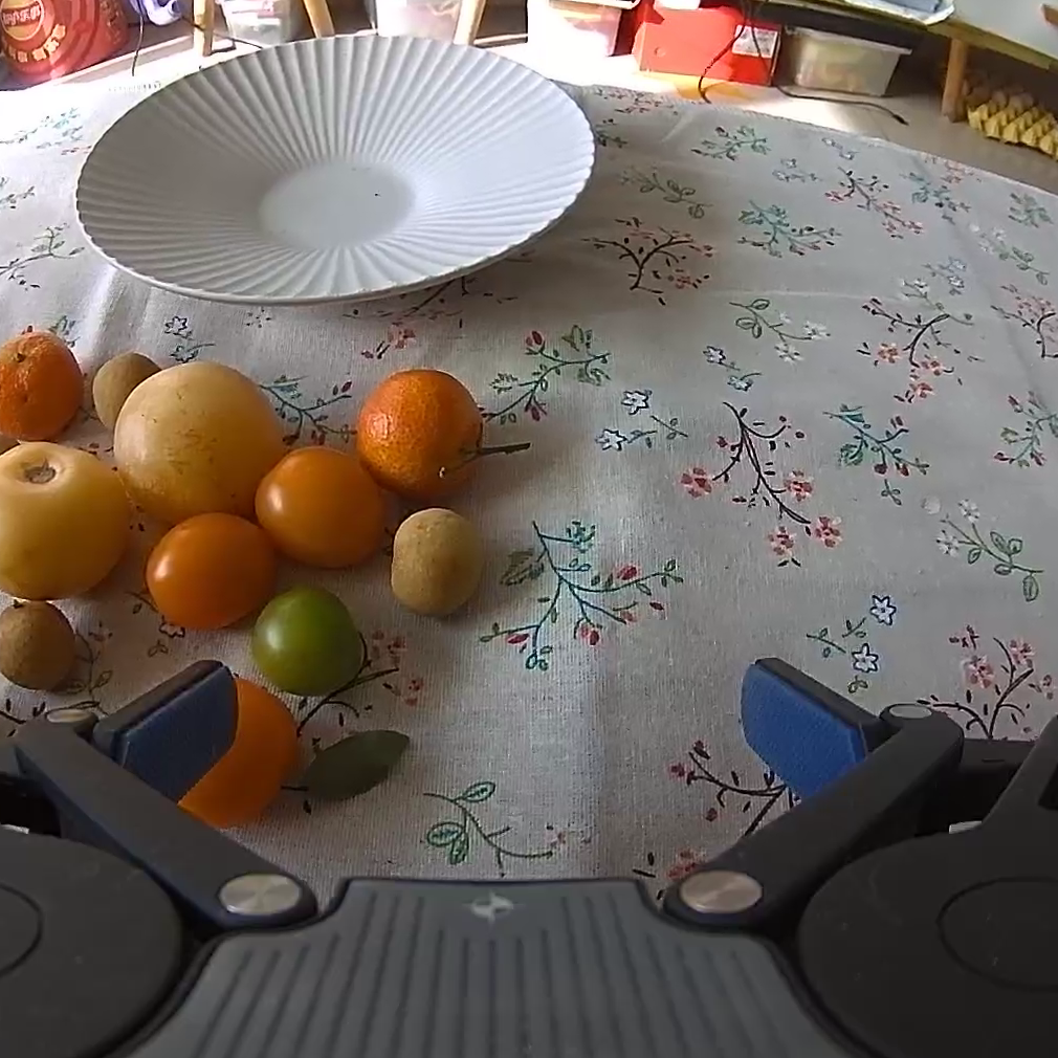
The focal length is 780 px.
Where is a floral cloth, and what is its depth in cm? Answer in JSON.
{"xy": [871, 414], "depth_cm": 25.3}
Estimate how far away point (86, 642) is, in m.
0.194
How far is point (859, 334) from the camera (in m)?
0.279
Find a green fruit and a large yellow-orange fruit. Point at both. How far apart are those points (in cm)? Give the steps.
Green fruit: pixel (306, 641), depth ≈ 18.1 cm
Large yellow-orange fruit: pixel (195, 442), depth ≈ 19.5 cm
Difference across the image ≈ 5.9 cm
Depth difference = 19.5 − 18.1 = 1.4 cm
Total distance = √(difference across the image² + depth difference²) = √(5.9² + 1.4²) = 6.1 cm
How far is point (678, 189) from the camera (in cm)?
33.1
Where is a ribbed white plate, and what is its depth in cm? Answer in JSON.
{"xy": [365, 163], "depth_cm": 32.6}
